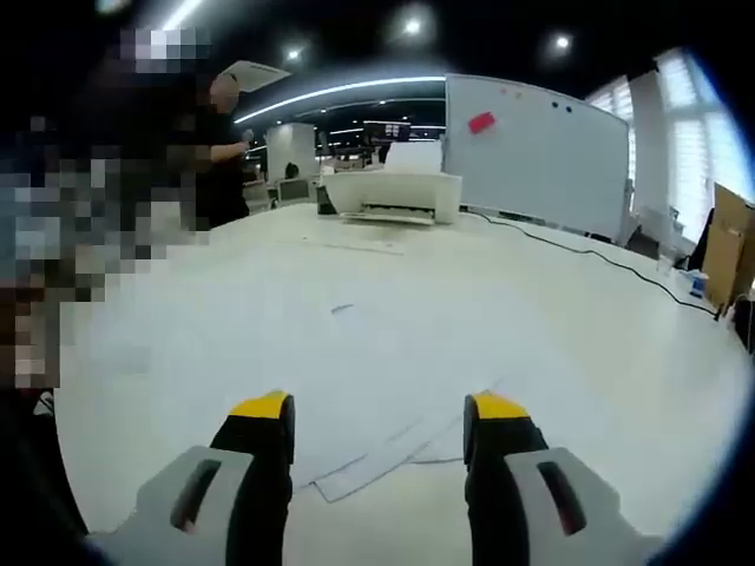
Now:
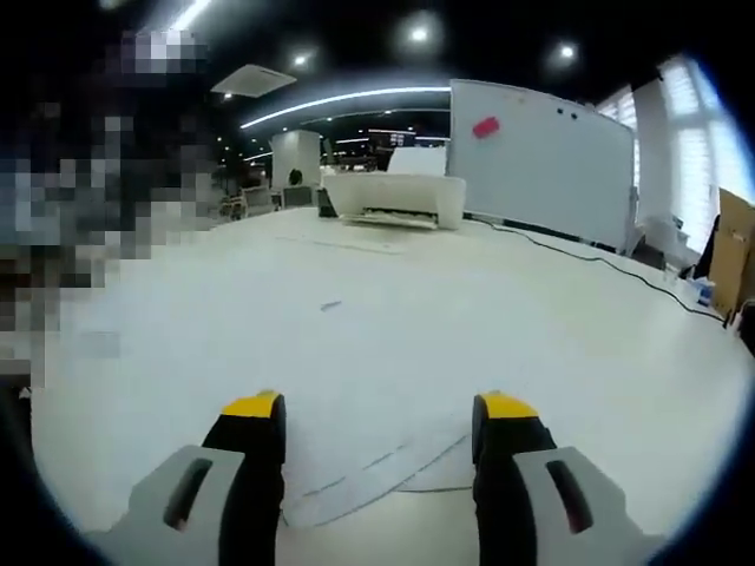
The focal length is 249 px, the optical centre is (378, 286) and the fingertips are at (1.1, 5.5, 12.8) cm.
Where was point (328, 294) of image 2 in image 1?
[333, 296]
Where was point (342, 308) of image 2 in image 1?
[347, 310]
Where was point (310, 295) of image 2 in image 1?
[315, 298]
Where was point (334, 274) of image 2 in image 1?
[339, 277]
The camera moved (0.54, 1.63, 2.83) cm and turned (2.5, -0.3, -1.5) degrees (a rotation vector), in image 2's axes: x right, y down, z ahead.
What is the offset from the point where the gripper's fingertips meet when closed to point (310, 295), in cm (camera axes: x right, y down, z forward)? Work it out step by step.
In image 1: (315, 298)
Lens distortion: too large to triangulate
Depth ≈ 26.4 cm
Right of the camera ≈ -7.4 cm
Down from the camera ≈ 1.0 cm
From the fingertips = (right, down, depth) − fingertips = (-7.4, 1.0, 26.4) − (1.1, 5.5, 12.8) = (-8.5, -4.5, 13.6) cm
Between the fingers? no
